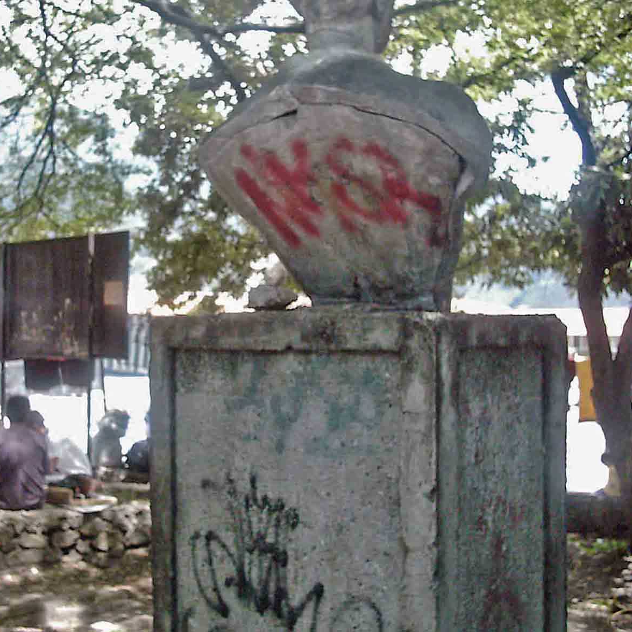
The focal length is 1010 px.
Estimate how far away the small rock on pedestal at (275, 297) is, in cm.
377.7
